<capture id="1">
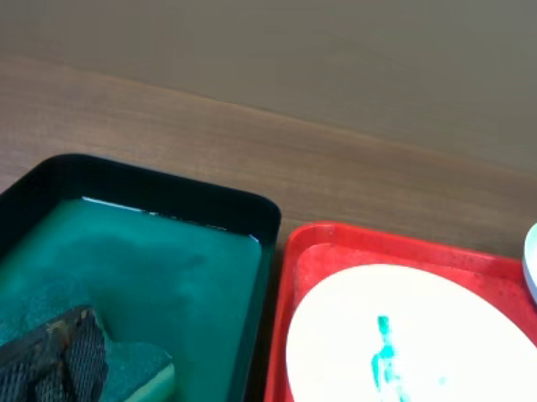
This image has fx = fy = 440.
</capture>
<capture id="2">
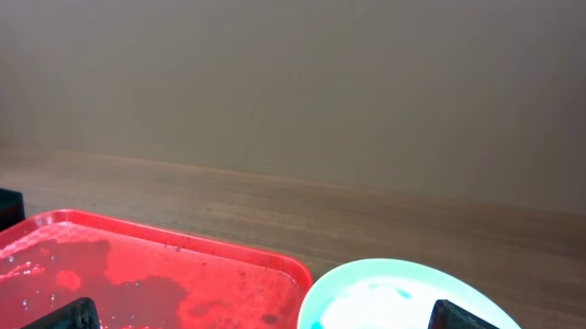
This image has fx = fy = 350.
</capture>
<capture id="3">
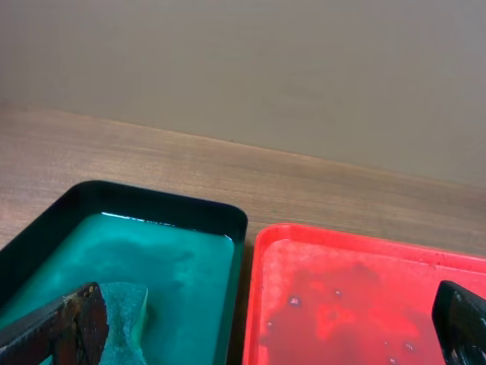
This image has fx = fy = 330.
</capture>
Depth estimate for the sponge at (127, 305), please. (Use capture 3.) 26.0 cm from the camera.
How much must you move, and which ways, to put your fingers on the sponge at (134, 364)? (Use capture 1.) 9.8 cm to the left, 11.7 cm down and 8.9 cm forward in the hand's frame.
